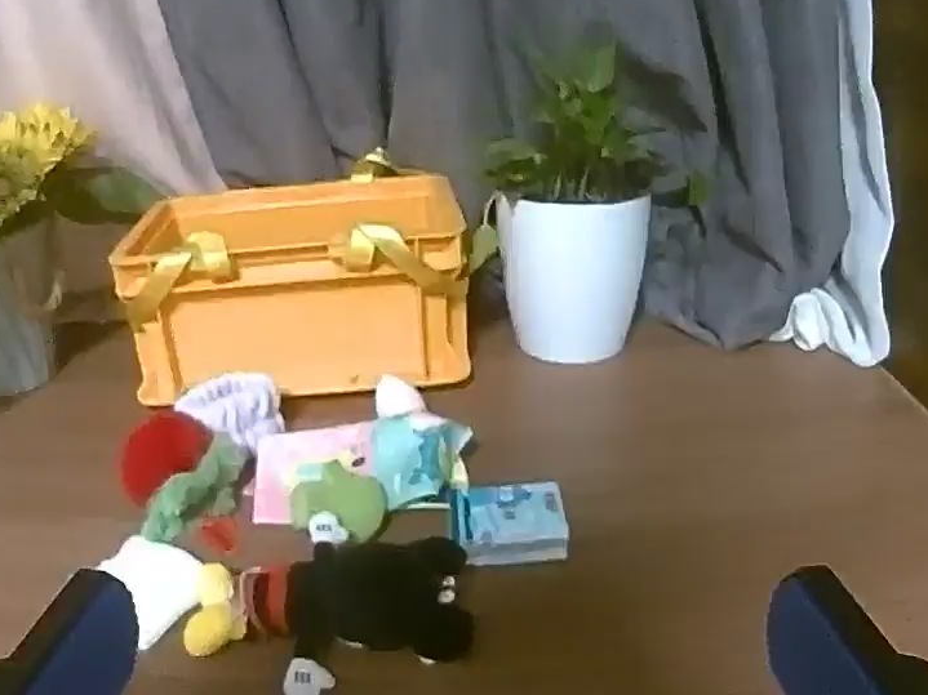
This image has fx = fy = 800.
### Does the white plant pot seen at (571, 257) measure less than 8.8cm from side to side? Return JSON.
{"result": false}

### How wide should I open the fingers to get around the orange basket seen at (312, 286)? (in cm) Return JSON.
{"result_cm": 28.2}

